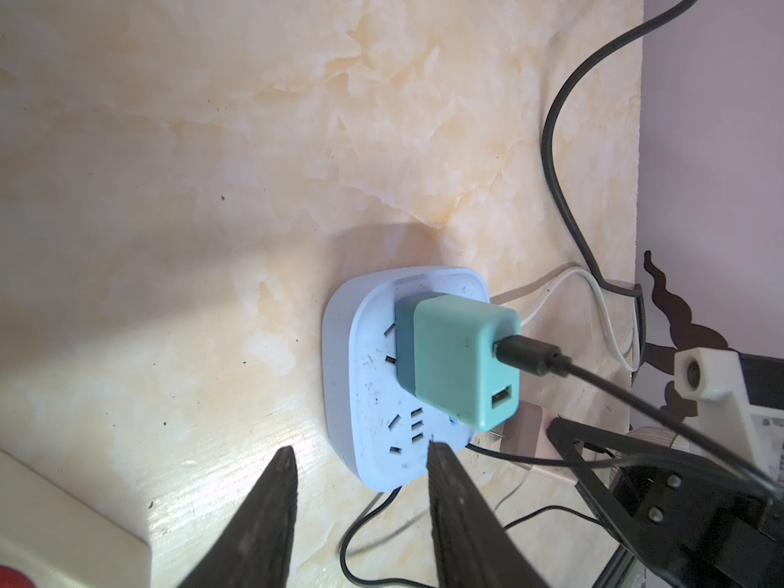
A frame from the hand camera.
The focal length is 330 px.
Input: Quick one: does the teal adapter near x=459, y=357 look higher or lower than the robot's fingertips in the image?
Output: higher
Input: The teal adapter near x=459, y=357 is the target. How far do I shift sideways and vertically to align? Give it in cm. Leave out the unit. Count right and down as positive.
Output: +3.7, -1.2
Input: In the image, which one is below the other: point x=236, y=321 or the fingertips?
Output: the fingertips
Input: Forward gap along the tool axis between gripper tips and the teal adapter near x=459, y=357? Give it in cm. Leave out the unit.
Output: 3.3
